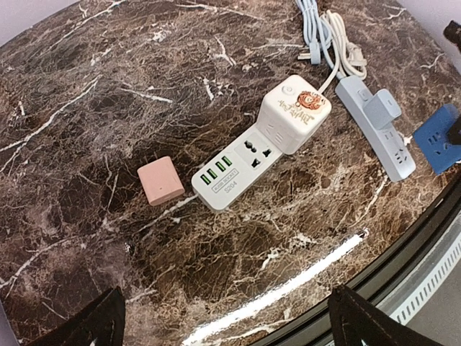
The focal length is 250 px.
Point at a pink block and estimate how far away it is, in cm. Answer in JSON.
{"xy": [161, 180], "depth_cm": 26.5}
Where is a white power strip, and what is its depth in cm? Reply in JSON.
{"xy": [234, 172], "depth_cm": 26.8}
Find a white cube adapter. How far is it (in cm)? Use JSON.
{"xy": [294, 114], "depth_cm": 22.4}
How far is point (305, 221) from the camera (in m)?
0.288
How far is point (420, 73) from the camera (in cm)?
39.1
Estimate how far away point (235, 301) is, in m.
0.256
